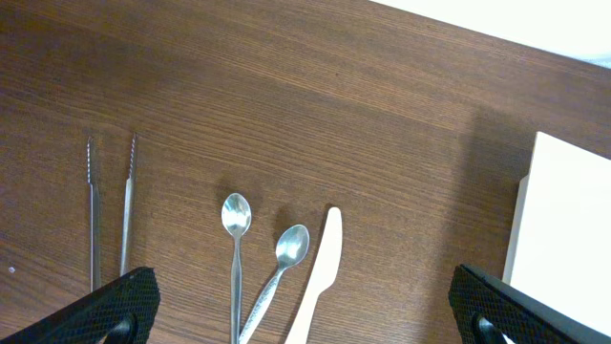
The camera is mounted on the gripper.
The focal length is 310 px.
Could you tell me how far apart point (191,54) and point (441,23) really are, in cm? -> 31.3 centimeters
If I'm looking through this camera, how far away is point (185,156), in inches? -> It's 12.4 inches away.
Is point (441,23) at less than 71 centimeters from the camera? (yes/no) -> yes
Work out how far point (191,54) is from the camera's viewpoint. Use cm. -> Maybe 34.7 centimeters.
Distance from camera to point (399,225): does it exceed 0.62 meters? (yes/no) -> no
